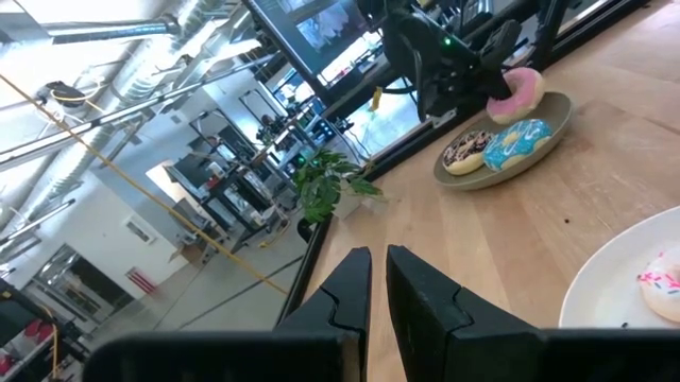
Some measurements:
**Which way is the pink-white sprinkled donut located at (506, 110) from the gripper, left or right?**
Right, that's it.

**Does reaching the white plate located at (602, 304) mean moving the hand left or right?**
That's right.

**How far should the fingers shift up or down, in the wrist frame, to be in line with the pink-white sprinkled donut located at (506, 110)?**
Should be 0.2 inches up.

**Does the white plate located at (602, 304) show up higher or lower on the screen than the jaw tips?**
In the photo, the white plate located at (602, 304) appears lower than the jaw tips.

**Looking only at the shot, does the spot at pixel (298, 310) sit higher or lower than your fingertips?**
The spot at pixel (298, 310) is lower in the shot.

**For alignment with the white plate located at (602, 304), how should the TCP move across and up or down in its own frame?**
To line the gripper up with the white plate located at (602, 304) in its own frame, it should move 6.3 inches right and 3.5 inches down.

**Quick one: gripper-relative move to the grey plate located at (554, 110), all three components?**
10.1 inches right, 0.3 inches up and 13.7 inches forward, gripper frame.

